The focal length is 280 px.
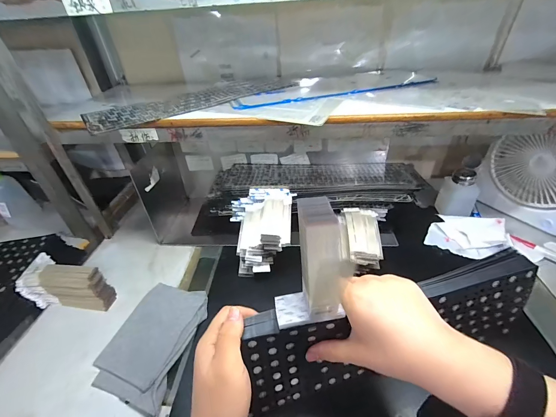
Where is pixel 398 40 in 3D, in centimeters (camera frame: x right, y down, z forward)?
(26.4, -36.8, 62.3)

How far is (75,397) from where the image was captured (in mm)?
357

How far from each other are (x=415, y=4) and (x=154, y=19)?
55.2 cm

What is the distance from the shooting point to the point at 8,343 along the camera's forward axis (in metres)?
0.434

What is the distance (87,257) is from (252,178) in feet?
1.181

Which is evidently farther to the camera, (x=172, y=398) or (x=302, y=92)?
(x=302, y=92)

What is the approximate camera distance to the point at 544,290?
1.502 ft

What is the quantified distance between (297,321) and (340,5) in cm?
61.6

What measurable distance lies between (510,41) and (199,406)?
35.26 inches

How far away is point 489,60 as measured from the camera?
0.610 m

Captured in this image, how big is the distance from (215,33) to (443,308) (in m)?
0.649

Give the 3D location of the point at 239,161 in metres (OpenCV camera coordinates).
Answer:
(-0.088, -0.108, 0.657)

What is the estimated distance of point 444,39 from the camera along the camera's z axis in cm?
61.2

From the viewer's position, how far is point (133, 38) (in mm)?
629

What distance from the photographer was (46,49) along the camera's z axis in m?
0.640

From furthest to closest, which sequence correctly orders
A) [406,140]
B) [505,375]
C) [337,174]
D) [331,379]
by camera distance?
[406,140]
[337,174]
[331,379]
[505,375]

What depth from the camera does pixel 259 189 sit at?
52.9 centimetres

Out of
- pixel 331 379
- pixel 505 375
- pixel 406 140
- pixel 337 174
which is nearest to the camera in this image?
pixel 505 375

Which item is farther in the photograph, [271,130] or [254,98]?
[254,98]

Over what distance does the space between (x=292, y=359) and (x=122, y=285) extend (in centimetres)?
34.6

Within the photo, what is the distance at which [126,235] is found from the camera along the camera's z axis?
2.016 ft

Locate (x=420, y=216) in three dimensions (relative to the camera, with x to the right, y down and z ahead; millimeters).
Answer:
(306, 17, 609)

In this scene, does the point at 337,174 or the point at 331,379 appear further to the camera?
the point at 337,174
